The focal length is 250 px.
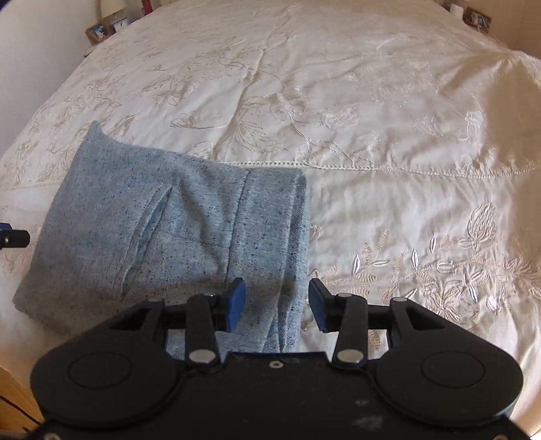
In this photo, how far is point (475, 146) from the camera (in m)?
0.256

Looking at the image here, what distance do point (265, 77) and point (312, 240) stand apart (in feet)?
0.959

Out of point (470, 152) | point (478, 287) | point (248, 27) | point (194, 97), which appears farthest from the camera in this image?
point (248, 27)

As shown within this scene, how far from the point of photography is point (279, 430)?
0.035 meters

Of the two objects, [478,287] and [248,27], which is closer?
[478,287]

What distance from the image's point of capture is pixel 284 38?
44.7cm

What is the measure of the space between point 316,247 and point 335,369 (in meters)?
0.157

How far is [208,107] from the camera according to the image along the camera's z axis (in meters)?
0.326

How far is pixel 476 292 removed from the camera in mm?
170

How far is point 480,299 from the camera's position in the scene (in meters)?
0.165

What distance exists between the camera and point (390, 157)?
0.838 feet

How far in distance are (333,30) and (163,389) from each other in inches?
26.80

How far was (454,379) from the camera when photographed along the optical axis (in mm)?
39

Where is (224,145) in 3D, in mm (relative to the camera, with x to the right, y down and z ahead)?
(-64, -93, 283)

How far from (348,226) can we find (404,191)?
0.246ft

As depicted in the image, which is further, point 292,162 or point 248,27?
point 248,27

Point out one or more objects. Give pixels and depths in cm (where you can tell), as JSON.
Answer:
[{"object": "pants", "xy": [169, 229]}, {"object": "bedspread", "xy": [371, 118], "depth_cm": 29.3}]

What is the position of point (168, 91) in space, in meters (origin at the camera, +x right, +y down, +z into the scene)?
(-0.193, -0.231, 0.366)
